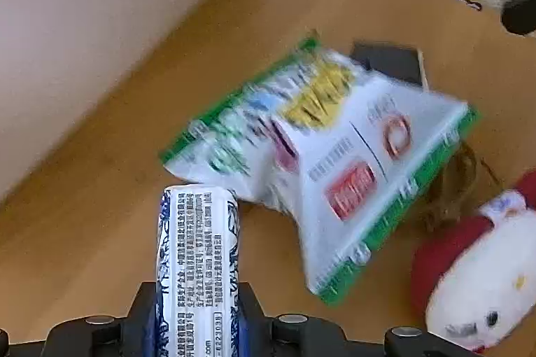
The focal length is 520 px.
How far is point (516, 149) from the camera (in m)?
0.24
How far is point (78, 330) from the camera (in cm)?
9.2
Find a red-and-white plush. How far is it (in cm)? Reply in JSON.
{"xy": [488, 265], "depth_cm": 18.1}
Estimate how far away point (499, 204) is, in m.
0.20
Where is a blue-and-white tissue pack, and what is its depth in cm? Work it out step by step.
Position in the image: (195, 273)
Edges: (155, 310), (240, 310)
Apparent size = 240 - 155 = 85 px
True size ≈ 1.9 cm
Depth = focal length · true size / apparent size = 520 · 1.9 / 85 = 11.6 cm
